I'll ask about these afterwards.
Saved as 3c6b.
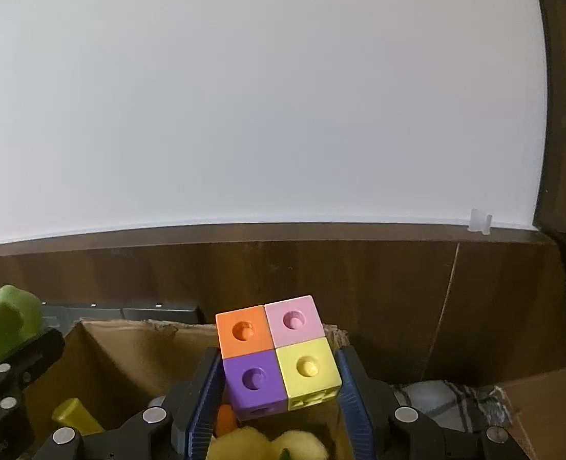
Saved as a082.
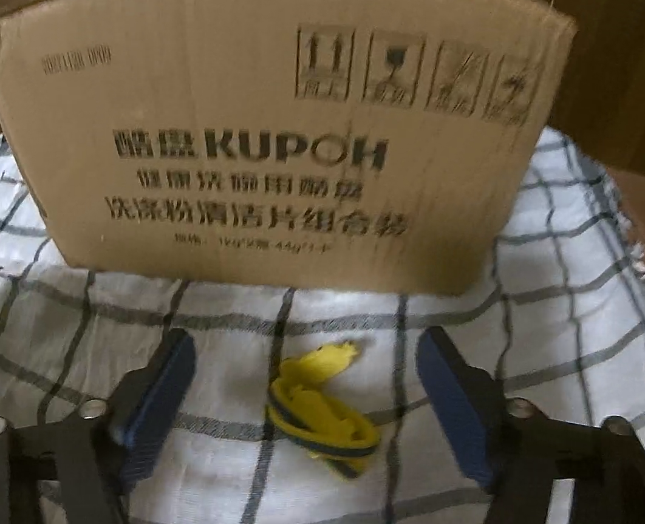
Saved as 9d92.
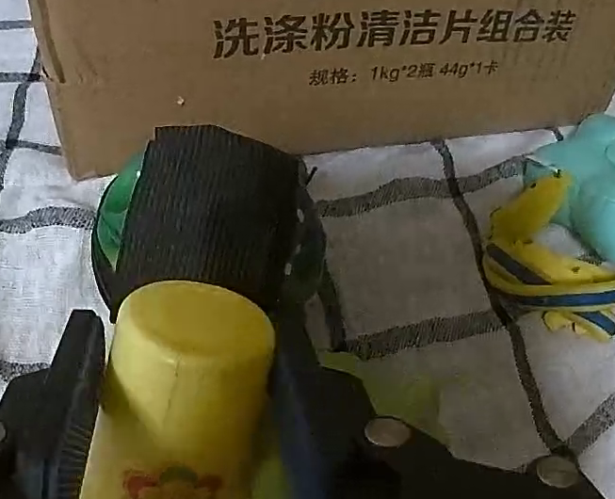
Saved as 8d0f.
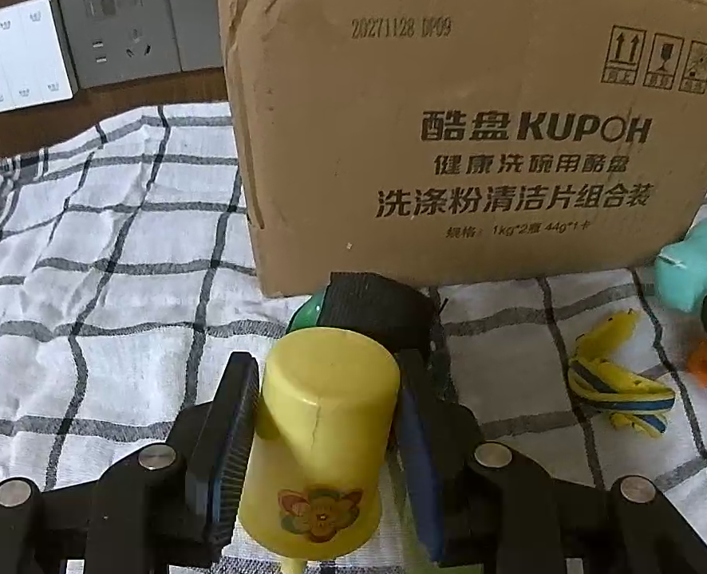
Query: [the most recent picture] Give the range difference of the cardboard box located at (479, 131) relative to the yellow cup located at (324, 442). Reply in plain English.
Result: The cardboard box located at (479, 131) is more remote from the camera than the yellow cup located at (324, 442) by 7.0 centimeters.
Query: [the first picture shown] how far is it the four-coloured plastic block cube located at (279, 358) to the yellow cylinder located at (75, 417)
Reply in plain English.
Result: The actual distance between the four-coloured plastic block cube located at (279, 358) and the yellow cylinder located at (75, 417) is close to 18.8 centimeters.
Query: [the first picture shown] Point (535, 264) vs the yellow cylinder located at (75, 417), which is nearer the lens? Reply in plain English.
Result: The nearer to the camera, of point (535, 264) and the yellow cylinder located at (75, 417), is the yellow cylinder located at (75, 417).
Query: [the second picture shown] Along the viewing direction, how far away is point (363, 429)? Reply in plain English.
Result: Judging by eye, point (363, 429) is 14.5 centimeters from the camera.
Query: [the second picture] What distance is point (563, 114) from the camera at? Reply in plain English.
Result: The range from the camera to point (563, 114) is 30.3 centimeters.
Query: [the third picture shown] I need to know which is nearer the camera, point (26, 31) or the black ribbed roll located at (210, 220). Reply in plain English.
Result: Point (26, 31) and the black ribbed roll located at (210, 220) differ in depth, and the closer of them is the black ribbed roll located at (210, 220).
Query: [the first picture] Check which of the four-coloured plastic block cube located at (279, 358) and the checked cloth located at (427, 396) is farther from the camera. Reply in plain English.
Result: Of the four-coloured plastic block cube located at (279, 358) and the checked cloth located at (427, 396), the one sitting further away is the checked cloth.
